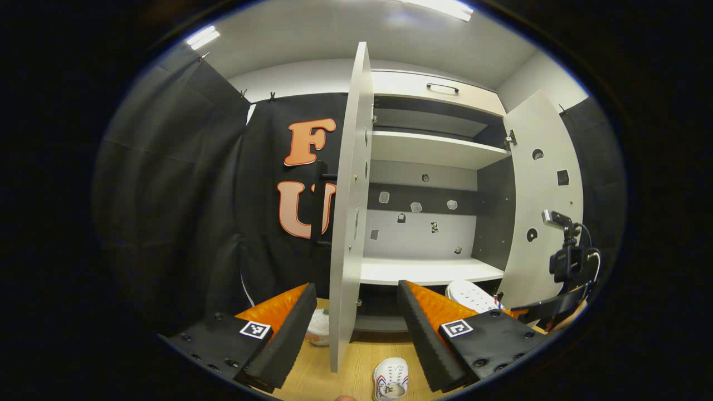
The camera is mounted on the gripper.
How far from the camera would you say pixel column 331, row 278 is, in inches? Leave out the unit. 7.8
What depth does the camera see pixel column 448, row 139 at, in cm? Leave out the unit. 49.2
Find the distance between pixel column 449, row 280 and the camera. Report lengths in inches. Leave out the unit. 17.2
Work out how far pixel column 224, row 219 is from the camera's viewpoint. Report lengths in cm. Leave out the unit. 74.2
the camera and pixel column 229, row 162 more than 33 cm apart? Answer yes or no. yes
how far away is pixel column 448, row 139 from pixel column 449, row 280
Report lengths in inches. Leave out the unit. 19.9
